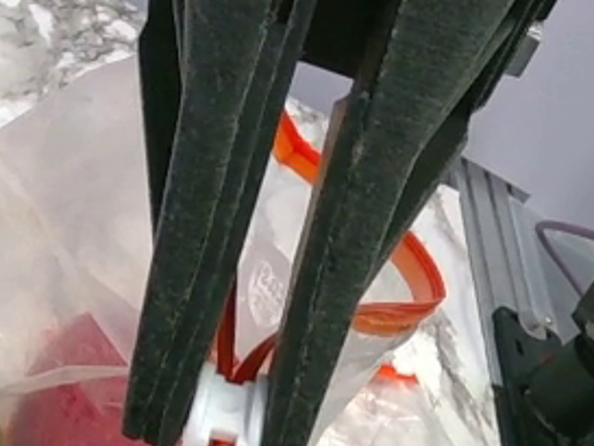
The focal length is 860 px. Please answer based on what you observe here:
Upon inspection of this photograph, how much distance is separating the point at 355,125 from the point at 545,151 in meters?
0.799

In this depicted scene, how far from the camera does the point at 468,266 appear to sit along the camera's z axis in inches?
29.01

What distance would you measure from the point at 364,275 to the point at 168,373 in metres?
0.026

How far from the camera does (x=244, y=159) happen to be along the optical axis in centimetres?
9.9

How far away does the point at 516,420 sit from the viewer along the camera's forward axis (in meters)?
0.607

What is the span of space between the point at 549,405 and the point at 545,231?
0.958ft

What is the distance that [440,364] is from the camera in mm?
616

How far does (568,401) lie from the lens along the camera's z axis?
601 millimetres

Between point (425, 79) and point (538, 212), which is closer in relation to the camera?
point (425, 79)

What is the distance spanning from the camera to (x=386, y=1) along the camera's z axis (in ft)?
0.333

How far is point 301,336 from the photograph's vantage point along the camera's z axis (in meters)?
0.099

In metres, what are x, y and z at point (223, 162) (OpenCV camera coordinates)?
(-0.008, -0.007, 0.098)

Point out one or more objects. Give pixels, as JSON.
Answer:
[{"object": "red apple", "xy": [70, 410]}]

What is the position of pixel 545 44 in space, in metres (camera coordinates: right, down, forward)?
(0.221, -0.156, 0.791)

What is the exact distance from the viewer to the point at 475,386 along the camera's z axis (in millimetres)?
620

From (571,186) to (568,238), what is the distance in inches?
2.10

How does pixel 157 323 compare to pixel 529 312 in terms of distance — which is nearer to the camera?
pixel 157 323
